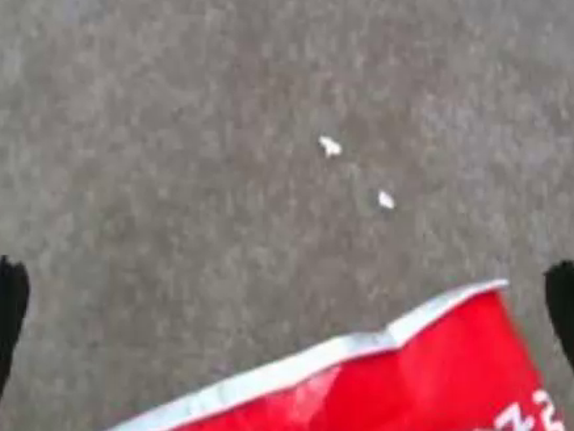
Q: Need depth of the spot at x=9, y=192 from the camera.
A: 26.7 centimetres.
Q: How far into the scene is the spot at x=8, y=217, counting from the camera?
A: 26.2 centimetres.
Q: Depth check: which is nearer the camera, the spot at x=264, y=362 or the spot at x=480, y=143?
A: The spot at x=264, y=362.
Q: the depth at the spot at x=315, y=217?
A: 26.9 centimetres.
